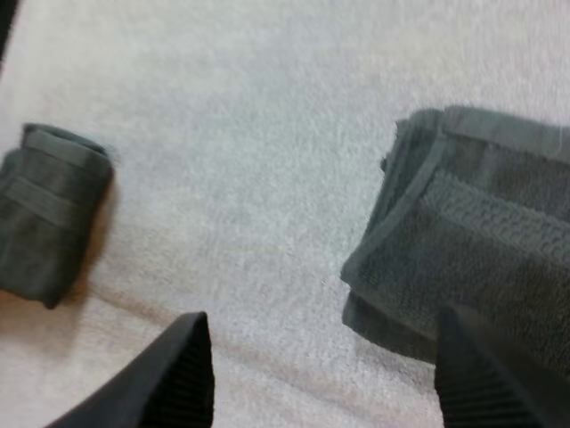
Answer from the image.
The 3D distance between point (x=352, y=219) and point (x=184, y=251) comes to 14.7 centimeters.
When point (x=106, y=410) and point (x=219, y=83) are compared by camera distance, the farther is point (x=219, y=83).
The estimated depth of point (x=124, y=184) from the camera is 49.5 centimeters.
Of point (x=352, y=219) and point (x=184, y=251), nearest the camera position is point (x=352, y=219).
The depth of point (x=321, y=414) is 35.9 centimeters.
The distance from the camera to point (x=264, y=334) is 39.2 centimeters.
